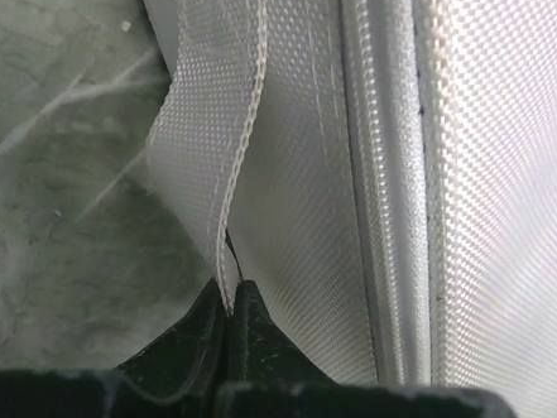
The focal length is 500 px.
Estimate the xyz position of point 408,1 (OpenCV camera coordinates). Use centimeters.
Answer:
(2.0, -3.3, 8.0)

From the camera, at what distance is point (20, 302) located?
0.147m

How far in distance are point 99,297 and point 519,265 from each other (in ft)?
0.416

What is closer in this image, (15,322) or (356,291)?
(356,291)

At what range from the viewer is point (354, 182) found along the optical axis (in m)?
0.098

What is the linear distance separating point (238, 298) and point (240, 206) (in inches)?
0.95

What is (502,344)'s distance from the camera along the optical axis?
0.426 feet

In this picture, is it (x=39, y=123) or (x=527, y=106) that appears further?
(x=39, y=123)

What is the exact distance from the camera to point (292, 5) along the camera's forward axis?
91mm

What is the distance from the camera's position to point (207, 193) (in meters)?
0.113

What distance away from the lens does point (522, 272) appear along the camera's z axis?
0.402ft

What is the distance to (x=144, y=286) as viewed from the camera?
0.172m

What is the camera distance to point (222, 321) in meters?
0.106

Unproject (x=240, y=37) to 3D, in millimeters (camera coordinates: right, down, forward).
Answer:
(-8, -35, 101)

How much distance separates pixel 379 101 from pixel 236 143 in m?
0.032

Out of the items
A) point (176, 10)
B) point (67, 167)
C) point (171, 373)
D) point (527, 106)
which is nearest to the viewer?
point (171, 373)

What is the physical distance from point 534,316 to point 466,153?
0.066 m

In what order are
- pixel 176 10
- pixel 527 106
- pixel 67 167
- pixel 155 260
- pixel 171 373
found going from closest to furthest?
pixel 171 373, pixel 527 106, pixel 176 10, pixel 67 167, pixel 155 260

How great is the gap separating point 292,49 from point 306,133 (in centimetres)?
1.6

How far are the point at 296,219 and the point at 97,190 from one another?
0.070 meters

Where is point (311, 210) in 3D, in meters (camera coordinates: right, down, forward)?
(0.007, 0.000, 0.111)

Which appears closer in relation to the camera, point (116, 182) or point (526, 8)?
point (526, 8)

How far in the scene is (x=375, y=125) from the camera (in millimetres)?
90
